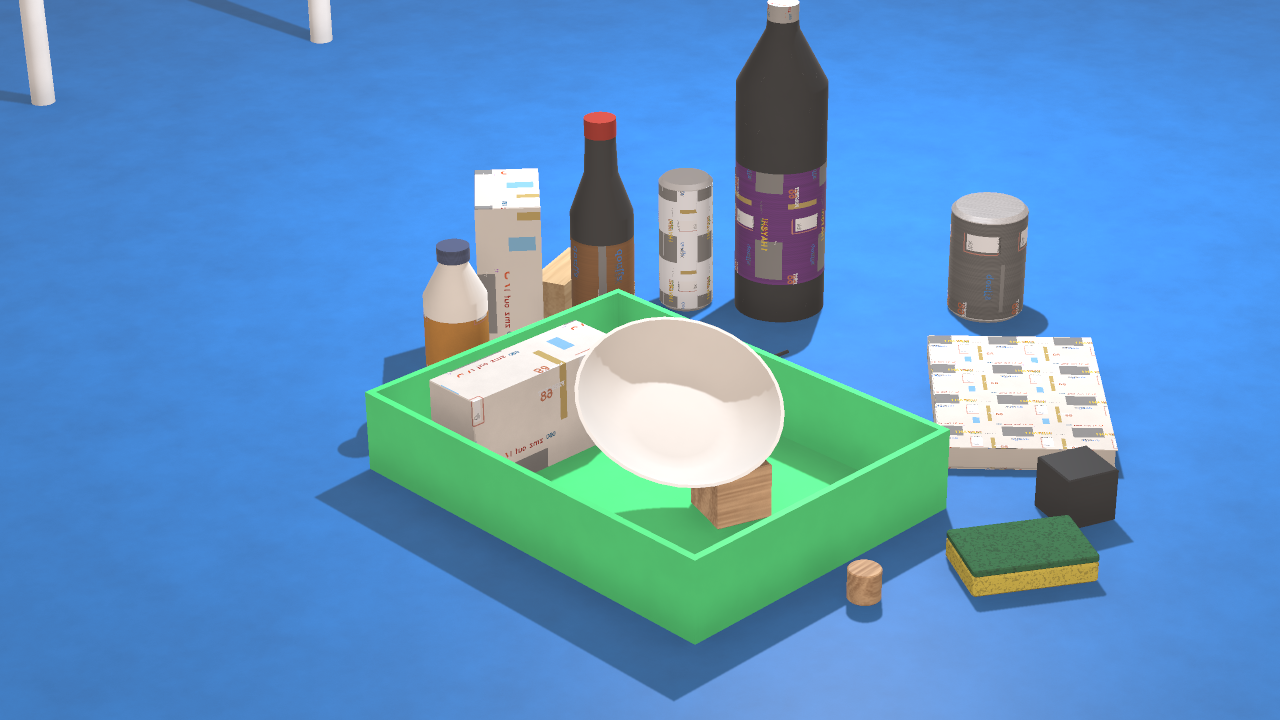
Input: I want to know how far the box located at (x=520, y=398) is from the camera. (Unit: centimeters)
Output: roughly 213 centimetres
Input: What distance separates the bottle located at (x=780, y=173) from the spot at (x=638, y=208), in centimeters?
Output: roughly 36 centimetres
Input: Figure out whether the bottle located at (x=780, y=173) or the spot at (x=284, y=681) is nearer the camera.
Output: the spot at (x=284, y=681)
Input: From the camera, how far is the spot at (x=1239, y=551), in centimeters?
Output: roughly 204 centimetres
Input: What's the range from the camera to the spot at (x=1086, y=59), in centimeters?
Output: roughly 312 centimetres
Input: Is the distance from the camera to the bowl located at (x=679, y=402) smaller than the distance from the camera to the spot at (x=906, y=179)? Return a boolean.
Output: true
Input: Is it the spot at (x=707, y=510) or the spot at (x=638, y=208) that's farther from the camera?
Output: the spot at (x=638, y=208)
